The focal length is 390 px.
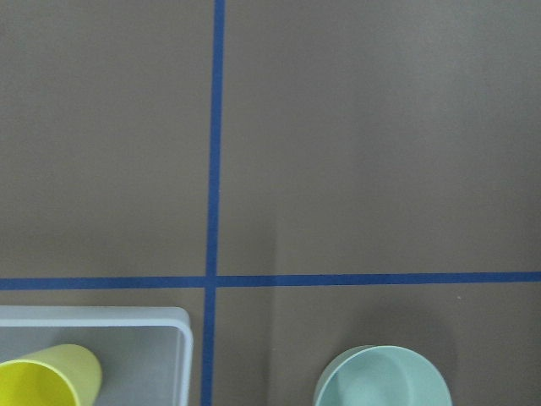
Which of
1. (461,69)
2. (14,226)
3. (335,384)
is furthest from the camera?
(461,69)

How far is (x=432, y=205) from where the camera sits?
0.36m

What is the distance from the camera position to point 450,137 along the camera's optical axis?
0.36 m

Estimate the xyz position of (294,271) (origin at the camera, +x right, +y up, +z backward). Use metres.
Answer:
(0.020, -0.056, -0.336)

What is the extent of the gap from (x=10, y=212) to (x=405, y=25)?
0.37 metres

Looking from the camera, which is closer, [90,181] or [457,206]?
[90,181]

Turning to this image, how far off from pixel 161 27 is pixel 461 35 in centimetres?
27.3

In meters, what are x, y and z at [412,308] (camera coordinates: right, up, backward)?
(0.126, -0.092, -0.350)

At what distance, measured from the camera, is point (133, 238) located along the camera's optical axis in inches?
12.51

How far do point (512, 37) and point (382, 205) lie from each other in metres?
0.21

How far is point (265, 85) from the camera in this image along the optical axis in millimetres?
338

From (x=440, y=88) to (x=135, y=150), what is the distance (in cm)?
27.7

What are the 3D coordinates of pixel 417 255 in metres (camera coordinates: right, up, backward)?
(0.131, -0.045, -0.353)

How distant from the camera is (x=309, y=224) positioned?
1.113ft

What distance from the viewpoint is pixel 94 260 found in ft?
1.03

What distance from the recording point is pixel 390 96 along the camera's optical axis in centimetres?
35.4

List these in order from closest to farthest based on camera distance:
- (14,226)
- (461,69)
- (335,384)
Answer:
(14,226)
(335,384)
(461,69)

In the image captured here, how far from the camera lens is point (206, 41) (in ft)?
1.09

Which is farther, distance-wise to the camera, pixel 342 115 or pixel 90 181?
pixel 342 115

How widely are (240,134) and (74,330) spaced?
0.21 meters

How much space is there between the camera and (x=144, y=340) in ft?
1.04

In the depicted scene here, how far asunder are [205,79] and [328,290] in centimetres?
20.8

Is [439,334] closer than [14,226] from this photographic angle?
No
